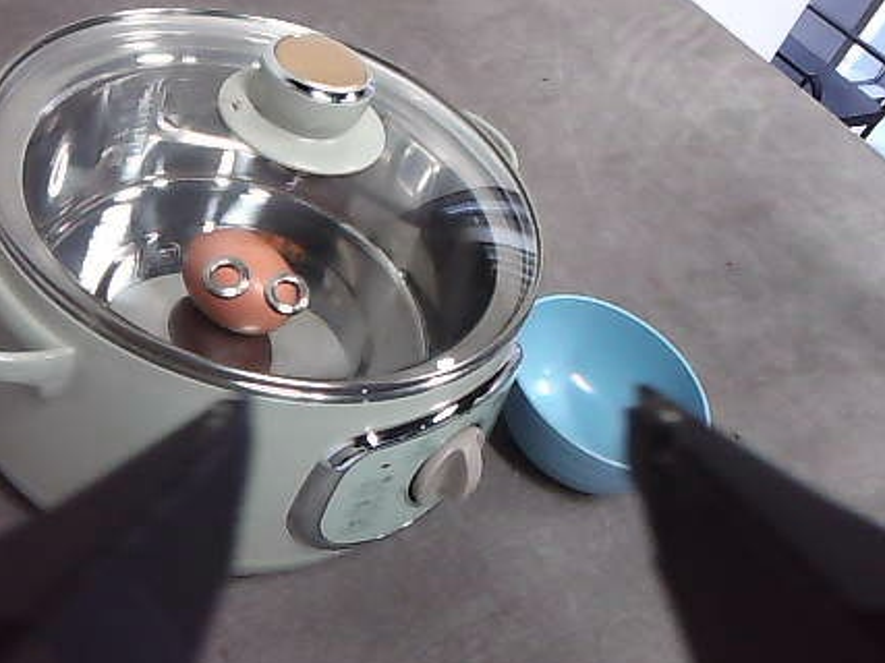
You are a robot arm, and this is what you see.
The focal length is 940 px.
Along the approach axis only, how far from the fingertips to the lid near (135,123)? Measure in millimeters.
Close to 322 mm.
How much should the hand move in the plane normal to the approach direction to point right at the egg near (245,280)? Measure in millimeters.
Shift 90 mm to the left and 100 mm down.
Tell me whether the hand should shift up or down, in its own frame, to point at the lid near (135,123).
It's down in the gripper's frame.
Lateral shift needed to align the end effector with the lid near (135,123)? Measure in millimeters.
From here, 145 mm to the left.
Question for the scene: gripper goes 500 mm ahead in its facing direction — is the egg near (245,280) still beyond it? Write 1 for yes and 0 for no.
0
